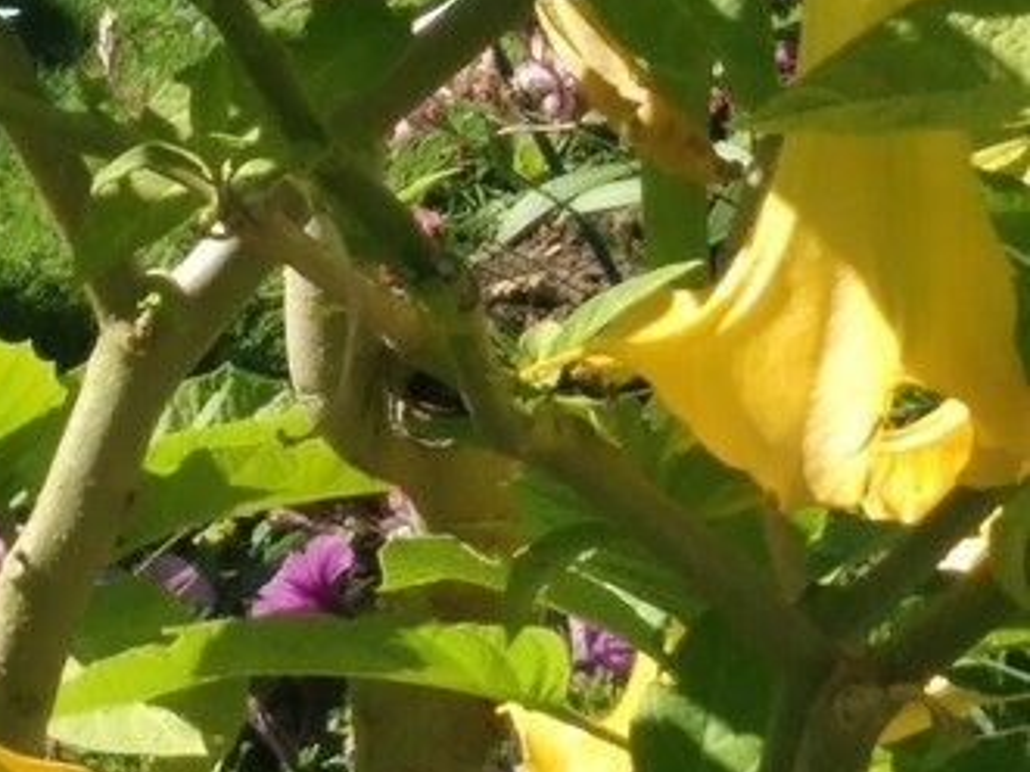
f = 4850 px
Measured point to point, the green leaf at 331,658 and the thick stem at 17,717 are 10 centimeters apart.
The green leaf at 331,658 lies at roughly 157 centimeters from the camera.
The depth at the thick stem at 17,717 is 158 centimeters.
